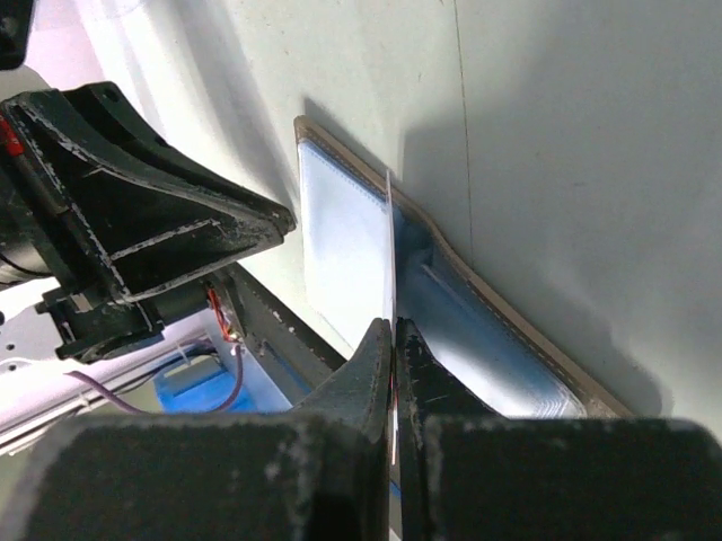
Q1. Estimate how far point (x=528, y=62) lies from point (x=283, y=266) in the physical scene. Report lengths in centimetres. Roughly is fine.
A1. 23 centimetres

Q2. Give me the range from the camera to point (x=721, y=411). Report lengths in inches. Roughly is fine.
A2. 3 inches

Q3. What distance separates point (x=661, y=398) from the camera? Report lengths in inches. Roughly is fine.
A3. 4 inches

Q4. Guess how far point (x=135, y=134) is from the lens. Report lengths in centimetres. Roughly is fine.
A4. 25 centimetres

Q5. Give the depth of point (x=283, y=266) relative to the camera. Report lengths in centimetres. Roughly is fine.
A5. 31 centimetres

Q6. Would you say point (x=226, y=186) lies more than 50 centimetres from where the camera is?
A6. No

